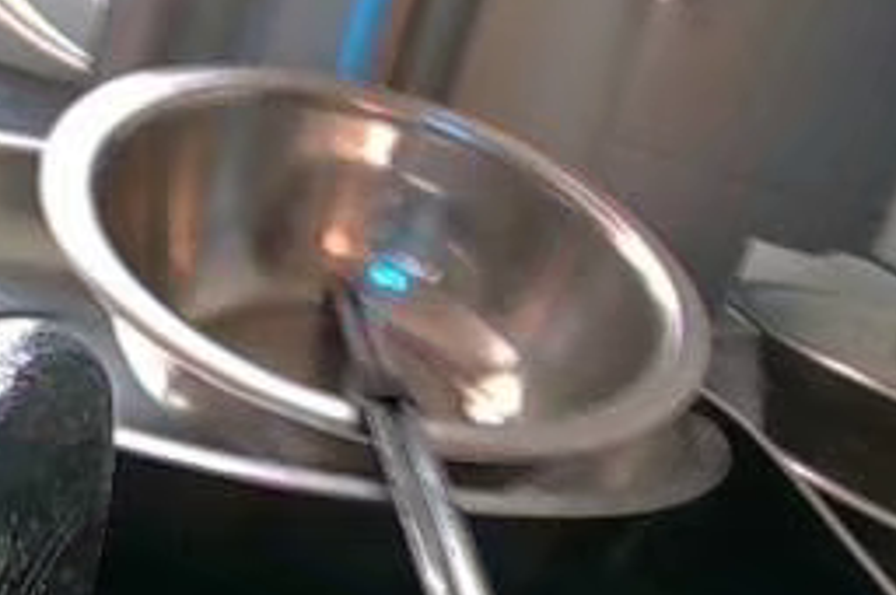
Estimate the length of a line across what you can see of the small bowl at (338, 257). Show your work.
Actual span ≈ 12.3 cm
Endpoints: (43, 190), (709, 341)
Span in the image = √((709 − 43)² + (341 − 190)²) = 683 px
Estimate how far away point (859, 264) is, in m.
0.653
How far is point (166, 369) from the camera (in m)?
0.220
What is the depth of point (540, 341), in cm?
28.0
